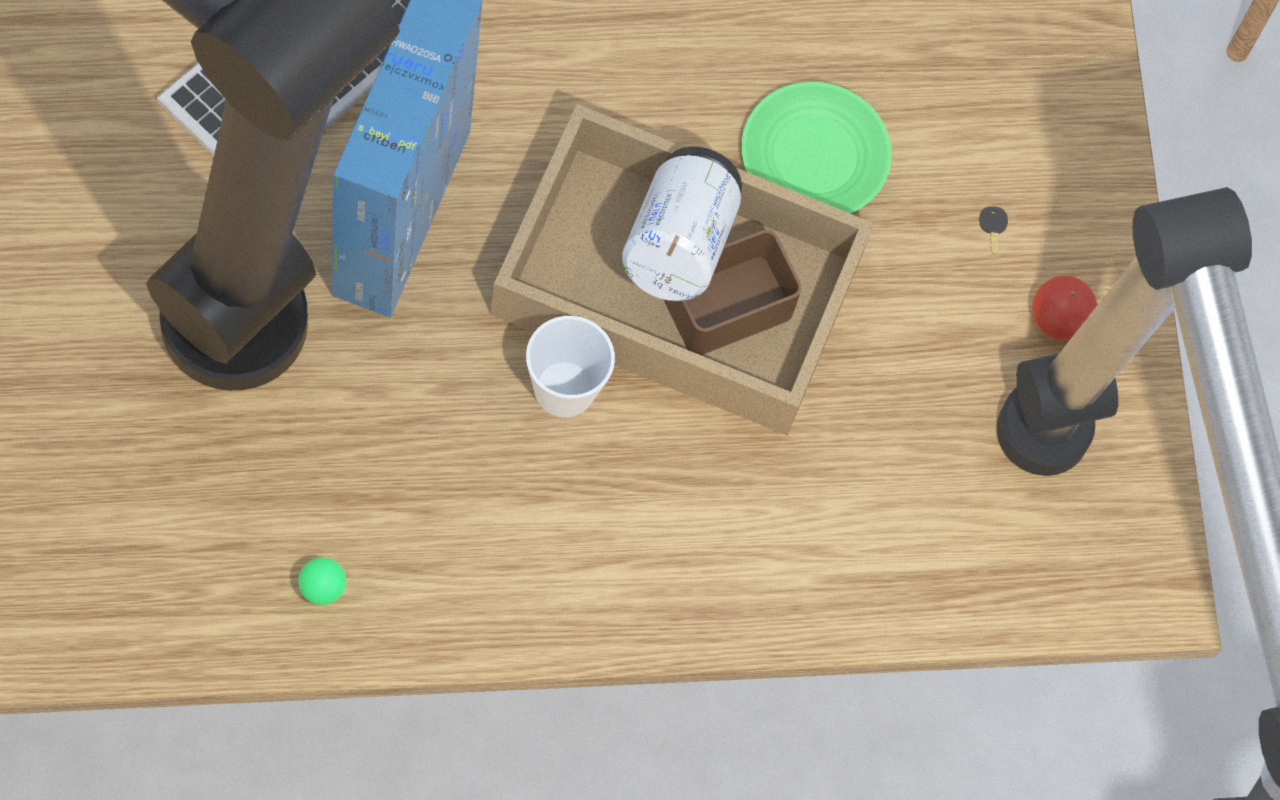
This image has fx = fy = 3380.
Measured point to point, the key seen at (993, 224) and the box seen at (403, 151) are 0.63 m apart.
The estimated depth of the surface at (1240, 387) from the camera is 2.64 m.
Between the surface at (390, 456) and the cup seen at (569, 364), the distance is 0.19 m.
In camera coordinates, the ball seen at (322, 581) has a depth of 3.01 m.
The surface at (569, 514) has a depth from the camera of 3.09 m.
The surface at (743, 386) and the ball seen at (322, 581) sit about 0.42 m from each other.
